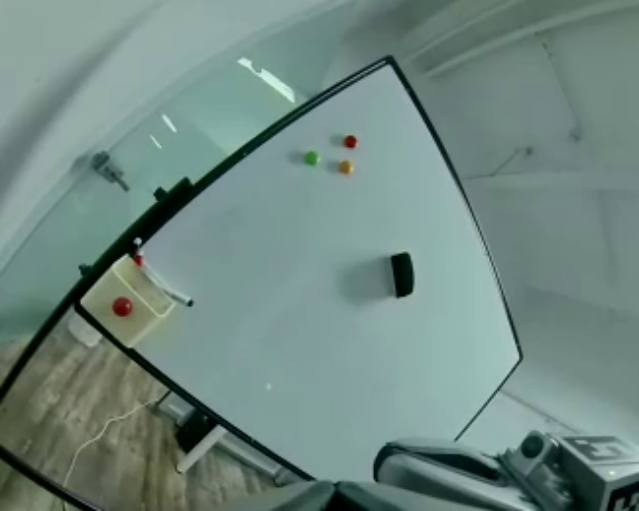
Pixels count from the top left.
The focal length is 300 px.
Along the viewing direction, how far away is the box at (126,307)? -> Approx. 41.1 centimetres.
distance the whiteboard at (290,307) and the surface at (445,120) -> Approx. 294.0 centimetres.
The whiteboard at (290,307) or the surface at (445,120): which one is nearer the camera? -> The whiteboard at (290,307).
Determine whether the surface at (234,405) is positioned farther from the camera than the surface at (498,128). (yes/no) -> No.
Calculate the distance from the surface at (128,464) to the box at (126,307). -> Approx. 142.2 centimetres.
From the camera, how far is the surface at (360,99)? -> Approx. 66.7 centimetres.
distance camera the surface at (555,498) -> Approx. 10.8 centimetres.
